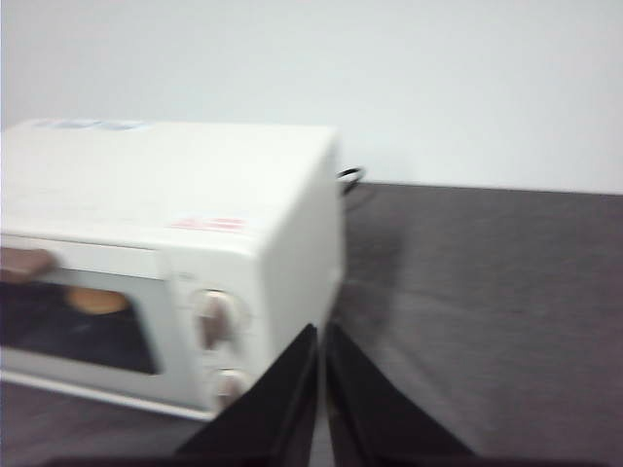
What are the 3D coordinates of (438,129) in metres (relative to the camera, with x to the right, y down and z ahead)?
(0.185, -0.159, 0.681)

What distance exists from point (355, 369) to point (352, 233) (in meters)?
0.541

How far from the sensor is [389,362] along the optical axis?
435mm

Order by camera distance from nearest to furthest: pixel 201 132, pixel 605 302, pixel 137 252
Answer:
1. pixel 137 252
2. pixel 201 132
3. pixel 605 302

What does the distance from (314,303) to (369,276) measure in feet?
0.595

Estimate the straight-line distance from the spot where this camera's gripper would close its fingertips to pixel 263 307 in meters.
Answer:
0.157

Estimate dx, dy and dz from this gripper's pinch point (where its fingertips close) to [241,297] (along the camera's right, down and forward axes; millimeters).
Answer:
(-49, 11, 151)

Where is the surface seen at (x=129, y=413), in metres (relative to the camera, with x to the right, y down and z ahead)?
(-0.175, 0.167, 0.408)

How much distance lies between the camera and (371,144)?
722 mm

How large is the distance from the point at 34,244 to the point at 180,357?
0.128 meters

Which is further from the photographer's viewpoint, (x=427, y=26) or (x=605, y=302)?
(x=427, y=26)

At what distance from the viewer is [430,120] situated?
26.64 inches

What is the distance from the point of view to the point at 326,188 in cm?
37.5

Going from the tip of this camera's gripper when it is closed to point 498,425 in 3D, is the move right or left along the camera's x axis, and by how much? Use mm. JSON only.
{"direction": "right", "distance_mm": 150}

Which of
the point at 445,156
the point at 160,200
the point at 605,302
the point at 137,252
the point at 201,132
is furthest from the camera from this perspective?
the point at 445,156

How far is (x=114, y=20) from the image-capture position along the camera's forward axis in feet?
2.347

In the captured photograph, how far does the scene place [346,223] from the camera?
0.656 m

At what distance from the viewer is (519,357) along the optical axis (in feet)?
1.410

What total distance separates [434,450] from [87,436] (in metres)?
0.419

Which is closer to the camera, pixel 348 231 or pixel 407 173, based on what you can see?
pixel 348 231

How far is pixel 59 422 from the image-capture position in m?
0.403

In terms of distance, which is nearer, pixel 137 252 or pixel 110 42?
pixel 137 252

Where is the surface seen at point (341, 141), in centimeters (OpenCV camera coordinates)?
(3.7, -15.2, 73.2)

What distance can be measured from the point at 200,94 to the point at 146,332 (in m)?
0.527

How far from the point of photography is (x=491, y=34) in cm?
59.4

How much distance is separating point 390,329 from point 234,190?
0.818 ft

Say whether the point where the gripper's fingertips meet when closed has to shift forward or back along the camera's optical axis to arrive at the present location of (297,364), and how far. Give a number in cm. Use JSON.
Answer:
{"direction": "back", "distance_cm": 2.8}
